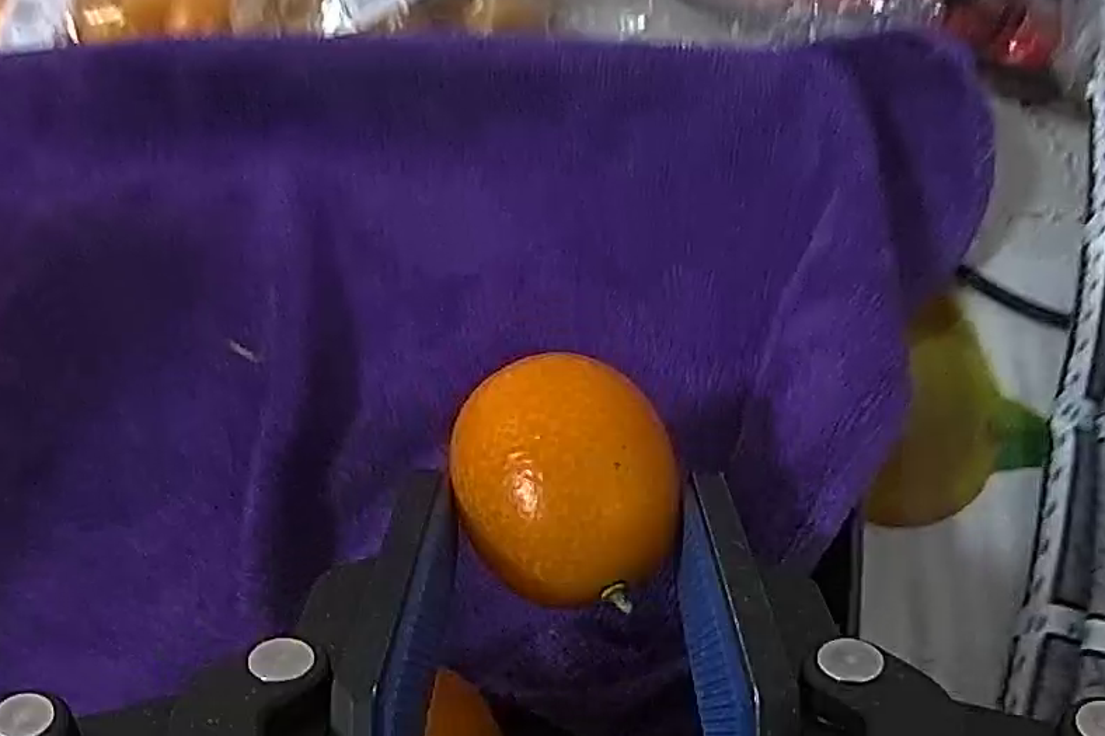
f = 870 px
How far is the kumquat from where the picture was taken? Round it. Roughly 0.11 meters from the viewpoint.
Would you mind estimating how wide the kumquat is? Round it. Around 0.03 meters across.
